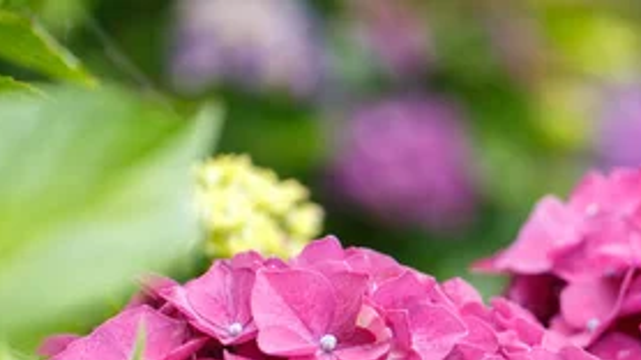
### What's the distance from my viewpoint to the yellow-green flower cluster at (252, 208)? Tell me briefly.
It's roughly 64.7 cm from the lens.

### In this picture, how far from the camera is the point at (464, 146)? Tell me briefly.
Its depth is about 128.8 cm.

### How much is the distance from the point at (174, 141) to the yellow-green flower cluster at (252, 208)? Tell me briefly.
My estimate is 21.4 cm.

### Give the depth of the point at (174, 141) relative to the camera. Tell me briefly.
Roughly 43.4 cm from the viewpoint.

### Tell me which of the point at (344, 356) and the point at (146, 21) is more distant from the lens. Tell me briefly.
I think the point at (146, 21).

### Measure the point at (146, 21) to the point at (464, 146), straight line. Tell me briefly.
That's roughly 17.2 cm.

